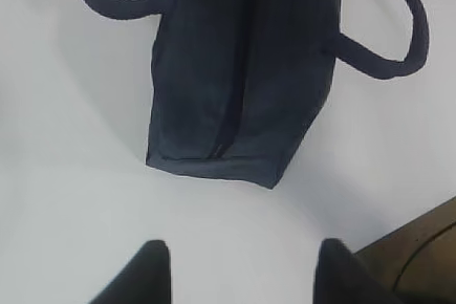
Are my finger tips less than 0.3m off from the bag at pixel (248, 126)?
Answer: Yes.
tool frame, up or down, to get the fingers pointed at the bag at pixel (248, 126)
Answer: Down.
